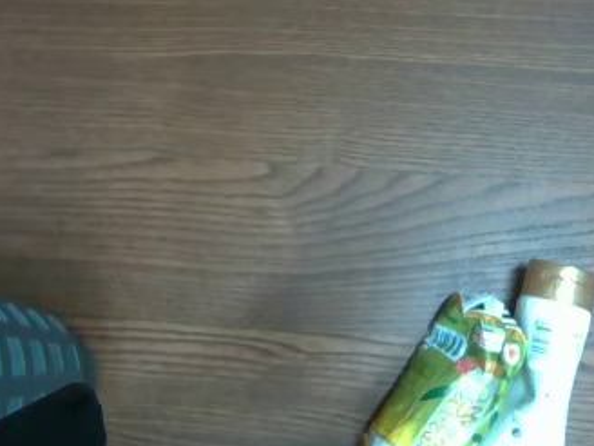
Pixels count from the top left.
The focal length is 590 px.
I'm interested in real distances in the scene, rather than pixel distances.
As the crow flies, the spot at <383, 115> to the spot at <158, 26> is nineteen centimetres.
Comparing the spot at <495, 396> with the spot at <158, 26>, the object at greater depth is the spot at <158, 26>.
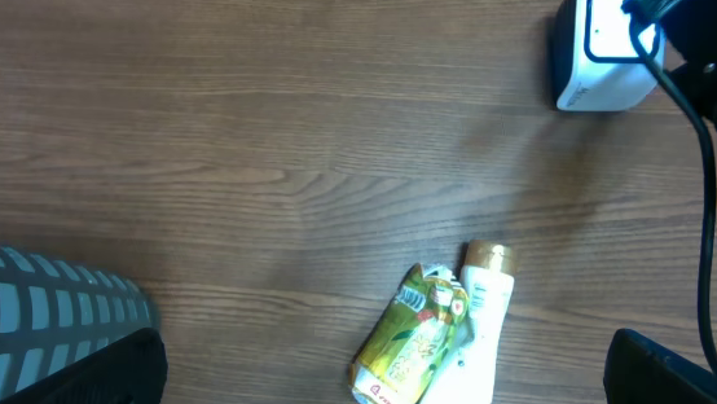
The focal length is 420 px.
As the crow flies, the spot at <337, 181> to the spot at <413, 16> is twenty-one centimetres.
